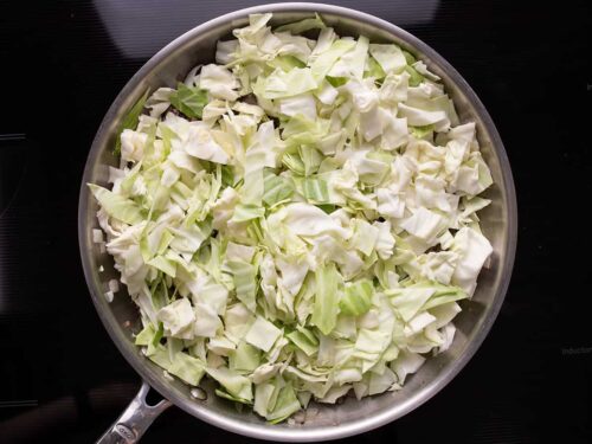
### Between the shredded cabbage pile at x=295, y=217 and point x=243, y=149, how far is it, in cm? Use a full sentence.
Point x=243, y=149 and the shredded cabbage pile at x=295, y=217 sit about 5.8 centimeters from each other.

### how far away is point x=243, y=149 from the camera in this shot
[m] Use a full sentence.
Point x=243, y=149 sits 0.671 meters from the camera.

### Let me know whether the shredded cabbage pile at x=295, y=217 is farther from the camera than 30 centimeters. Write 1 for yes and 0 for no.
1

